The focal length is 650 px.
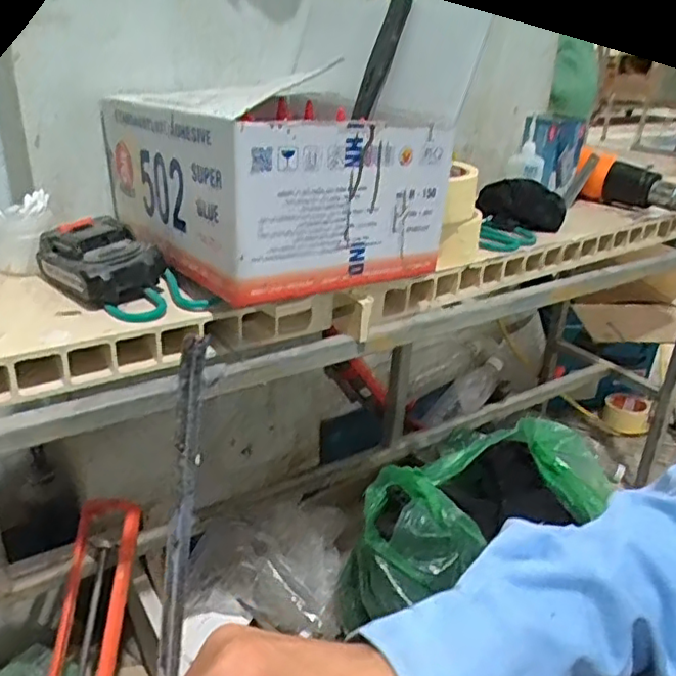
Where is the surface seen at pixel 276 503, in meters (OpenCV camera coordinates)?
(-0.083, 0.225, 0.877)

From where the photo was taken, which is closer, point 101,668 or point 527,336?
point 101,668

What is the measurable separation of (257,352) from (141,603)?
0.35m

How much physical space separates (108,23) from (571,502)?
0.76 meters

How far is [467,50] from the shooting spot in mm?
557

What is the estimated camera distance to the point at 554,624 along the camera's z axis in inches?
11.59

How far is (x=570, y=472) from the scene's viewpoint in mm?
857

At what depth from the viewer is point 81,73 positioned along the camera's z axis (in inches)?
25.80

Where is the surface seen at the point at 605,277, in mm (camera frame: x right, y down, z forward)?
(346, -78, 832)

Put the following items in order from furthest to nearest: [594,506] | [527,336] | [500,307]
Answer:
1. [527,336]
2. [594,506]
3. [500,307]

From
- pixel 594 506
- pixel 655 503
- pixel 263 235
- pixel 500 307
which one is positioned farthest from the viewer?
pixel 594 506

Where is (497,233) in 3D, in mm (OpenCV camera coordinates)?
(203, -133, 822)

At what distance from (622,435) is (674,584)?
1135 mm

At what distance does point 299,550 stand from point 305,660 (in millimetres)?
657

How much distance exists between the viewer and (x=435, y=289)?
698mm

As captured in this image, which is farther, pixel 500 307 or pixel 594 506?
pixel 594 506

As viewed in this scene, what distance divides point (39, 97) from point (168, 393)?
337mm

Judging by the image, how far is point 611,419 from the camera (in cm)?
135.5

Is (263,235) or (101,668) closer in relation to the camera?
(263,235)

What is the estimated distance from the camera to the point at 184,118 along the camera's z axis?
52.2cm

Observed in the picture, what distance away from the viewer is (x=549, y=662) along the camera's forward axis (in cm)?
28.4

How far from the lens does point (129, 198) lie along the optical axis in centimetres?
66.4

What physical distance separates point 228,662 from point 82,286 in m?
0.39
